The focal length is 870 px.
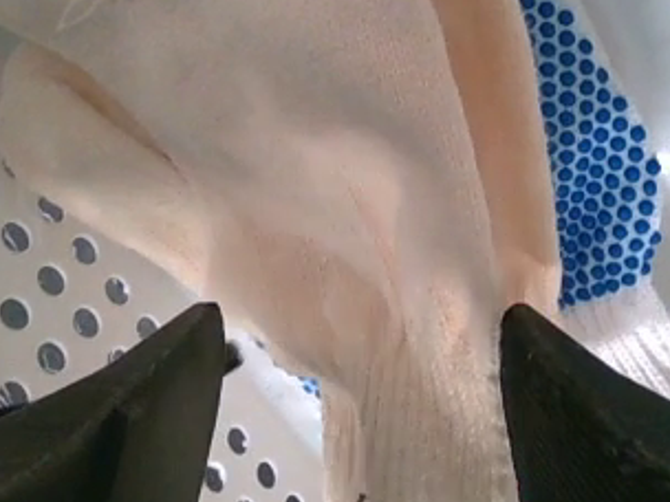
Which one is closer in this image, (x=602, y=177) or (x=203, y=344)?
(x=203, y=344)

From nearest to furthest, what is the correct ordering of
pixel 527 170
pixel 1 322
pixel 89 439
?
pixel 89 439
pixel 527 170
pixel 1 322

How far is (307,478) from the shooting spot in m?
0.280

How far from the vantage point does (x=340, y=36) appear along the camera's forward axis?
151 mm

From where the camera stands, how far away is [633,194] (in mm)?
173

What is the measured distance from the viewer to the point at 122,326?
245 mm

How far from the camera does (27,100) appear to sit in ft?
0.698

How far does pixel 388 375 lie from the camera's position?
6.31 inches

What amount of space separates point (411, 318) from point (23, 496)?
0.095m

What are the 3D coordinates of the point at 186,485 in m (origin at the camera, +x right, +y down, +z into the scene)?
(-0.021, 0.033, 0.123)

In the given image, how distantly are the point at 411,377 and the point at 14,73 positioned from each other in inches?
4.98

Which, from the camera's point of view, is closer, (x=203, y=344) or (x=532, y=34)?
(x=203, y=344)

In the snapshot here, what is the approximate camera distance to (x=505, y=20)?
14.9 centimetres

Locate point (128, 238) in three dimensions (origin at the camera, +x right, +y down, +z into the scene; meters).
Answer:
(-0.052, -0.003, 0.220)

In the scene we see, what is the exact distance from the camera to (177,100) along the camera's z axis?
7.16 inches

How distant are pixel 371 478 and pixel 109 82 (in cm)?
10.2

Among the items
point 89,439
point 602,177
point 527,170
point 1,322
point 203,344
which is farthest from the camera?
point 1,322

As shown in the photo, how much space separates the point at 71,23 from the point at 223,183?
0.160 ft

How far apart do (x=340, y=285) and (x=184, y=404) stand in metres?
0.060

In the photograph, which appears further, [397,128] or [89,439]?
[397,128]

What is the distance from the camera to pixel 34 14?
19.3cm

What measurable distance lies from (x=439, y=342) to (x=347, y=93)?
0.155 feet

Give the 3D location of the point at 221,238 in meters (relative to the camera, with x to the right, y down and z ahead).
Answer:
(-0.026, -0.003, 0.200)
